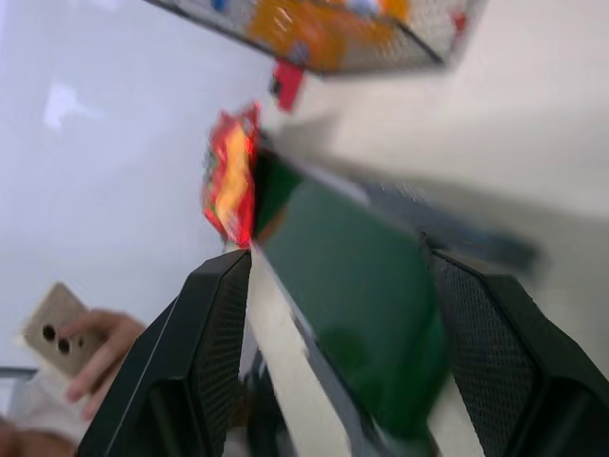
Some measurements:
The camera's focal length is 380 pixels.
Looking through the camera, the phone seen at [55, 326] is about 331 mm away.
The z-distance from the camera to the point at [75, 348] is 339 mm.
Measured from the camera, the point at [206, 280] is 78 mm away.
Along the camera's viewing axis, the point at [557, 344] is 62 mm out.
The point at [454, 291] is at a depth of 88 mm.
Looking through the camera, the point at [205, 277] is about 80 mm away.
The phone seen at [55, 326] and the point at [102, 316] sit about 40 mm from each other.
